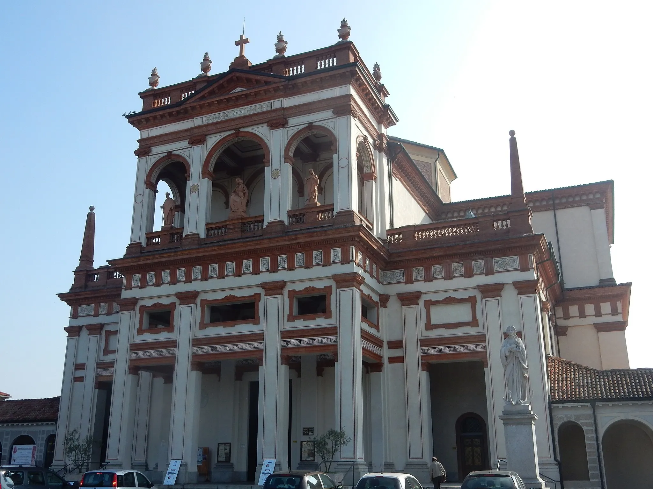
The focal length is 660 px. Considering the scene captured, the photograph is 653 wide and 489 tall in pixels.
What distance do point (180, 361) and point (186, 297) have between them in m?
2.58

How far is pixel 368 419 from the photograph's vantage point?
26.3 m

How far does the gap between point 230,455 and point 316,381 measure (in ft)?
15.7

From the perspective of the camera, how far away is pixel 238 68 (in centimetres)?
2875

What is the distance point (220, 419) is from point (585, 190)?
77.8 ft

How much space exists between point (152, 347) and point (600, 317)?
74.4 ft

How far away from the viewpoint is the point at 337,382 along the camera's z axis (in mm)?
23500

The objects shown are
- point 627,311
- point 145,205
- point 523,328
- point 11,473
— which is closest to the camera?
point 11,473

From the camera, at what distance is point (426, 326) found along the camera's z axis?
86.9 feet

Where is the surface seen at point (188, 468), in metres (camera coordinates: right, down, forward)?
(-5.15, 8.39, 24.75)

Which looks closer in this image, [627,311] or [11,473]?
[11,473]

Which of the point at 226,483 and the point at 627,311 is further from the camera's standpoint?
the point at 627,311

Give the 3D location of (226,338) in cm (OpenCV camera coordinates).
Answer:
(-393, 368, 2589)

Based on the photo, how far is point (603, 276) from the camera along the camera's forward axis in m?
36.0

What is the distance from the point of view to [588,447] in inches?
963

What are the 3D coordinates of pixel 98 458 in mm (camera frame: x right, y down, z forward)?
(-10594, 9986, 30734)

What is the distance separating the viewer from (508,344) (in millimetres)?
20438

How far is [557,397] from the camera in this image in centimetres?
2502

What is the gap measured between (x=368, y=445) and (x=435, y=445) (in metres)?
3.33

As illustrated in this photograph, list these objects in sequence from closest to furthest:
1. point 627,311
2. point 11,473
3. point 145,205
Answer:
point 11,473 < point 145,205 < point 627,311

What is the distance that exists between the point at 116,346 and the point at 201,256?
6.59 metres

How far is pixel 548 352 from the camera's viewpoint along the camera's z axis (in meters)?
28.4

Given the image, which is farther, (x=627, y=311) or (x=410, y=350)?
(x=627, y=311)
